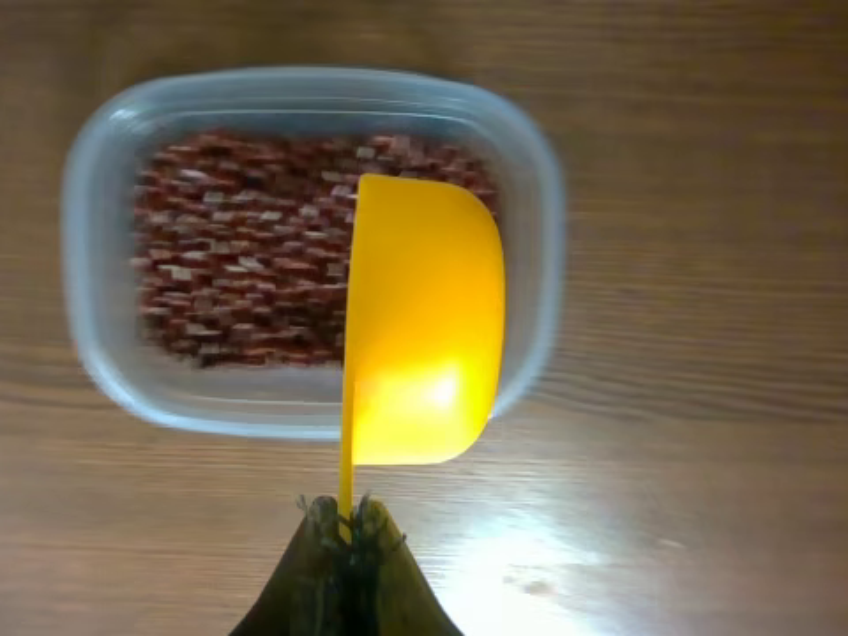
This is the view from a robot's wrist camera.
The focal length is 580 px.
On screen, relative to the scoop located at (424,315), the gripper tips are lower.
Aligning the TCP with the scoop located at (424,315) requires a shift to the right.
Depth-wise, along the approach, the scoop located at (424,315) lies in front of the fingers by 0.8 inches.
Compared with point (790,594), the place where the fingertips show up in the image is higher.
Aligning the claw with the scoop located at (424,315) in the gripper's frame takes 0.5 inches to the right and 1.2 inches up.
